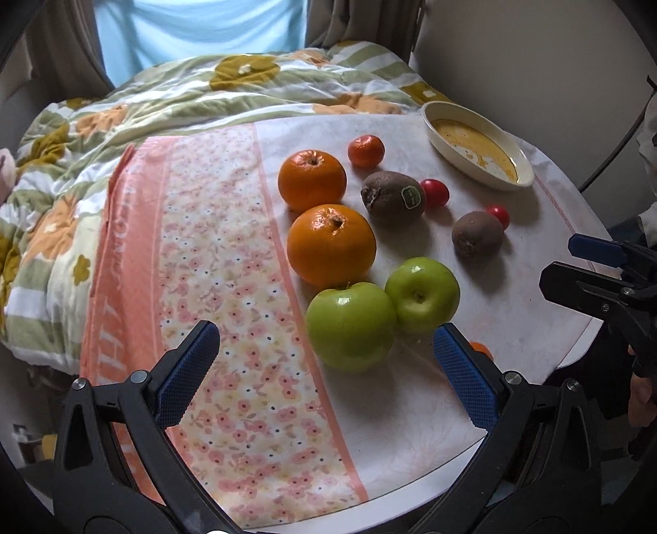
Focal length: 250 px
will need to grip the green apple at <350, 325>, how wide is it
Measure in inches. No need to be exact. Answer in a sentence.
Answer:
Side to side, the width of the green apple at <350, 325> is about 2 in.
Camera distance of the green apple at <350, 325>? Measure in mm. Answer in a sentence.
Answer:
Measured from the camera, the green apple at <350, 325> is 127 mm away.
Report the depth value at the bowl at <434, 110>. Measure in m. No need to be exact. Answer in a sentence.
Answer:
Measured from the camera, the bowl at <434, 110> is 0.33 m away.
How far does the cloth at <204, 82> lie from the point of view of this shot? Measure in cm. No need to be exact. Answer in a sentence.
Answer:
The distance from the camera to the cloth at <204, 82> is 67 cm.
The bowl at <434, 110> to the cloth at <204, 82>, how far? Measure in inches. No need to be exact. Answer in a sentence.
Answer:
As the crow flies, the bowl at <434, 110> to the cloth at <204, 82> is 31 in.
